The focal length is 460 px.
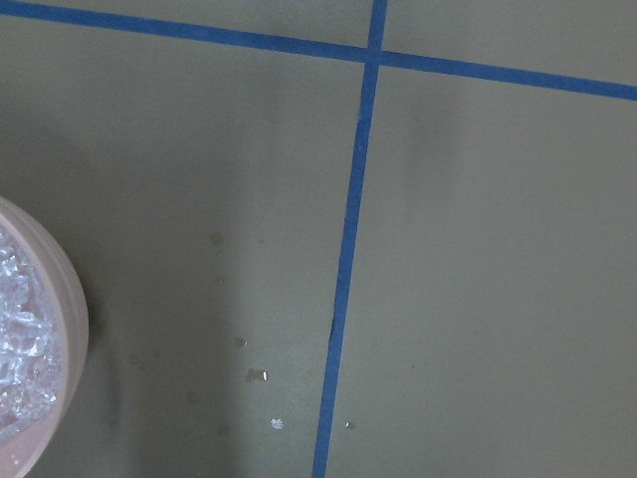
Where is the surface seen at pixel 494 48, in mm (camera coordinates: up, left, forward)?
(133, -123, 324)

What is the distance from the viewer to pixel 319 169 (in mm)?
327

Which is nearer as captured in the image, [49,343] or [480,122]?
[49,343]

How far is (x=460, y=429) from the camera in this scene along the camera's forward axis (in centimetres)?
34.9

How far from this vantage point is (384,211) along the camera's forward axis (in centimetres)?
33.2

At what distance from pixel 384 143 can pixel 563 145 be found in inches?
5.14

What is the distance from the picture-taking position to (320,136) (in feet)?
1.065

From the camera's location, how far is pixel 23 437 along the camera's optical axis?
0.295 meters

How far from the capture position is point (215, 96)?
318mm

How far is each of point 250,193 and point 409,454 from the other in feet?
0.751

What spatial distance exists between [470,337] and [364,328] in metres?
0.079

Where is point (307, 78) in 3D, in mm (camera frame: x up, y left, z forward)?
(111, 9, 320)

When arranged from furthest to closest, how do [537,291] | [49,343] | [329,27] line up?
[537,291], [329,27], [49,343]

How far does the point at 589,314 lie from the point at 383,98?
0.223 m

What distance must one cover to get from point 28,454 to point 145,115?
0.227 meters

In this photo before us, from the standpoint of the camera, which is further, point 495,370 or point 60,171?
point 495,370

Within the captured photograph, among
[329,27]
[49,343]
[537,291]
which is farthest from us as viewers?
[537,291]

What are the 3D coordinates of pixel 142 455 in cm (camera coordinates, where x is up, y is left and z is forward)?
(-16.1, 13.0, 33.8)

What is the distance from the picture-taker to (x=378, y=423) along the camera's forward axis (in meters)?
0.345

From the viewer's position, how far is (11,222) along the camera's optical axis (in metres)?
0.234

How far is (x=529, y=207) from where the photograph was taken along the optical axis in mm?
336

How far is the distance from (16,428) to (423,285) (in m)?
0.289
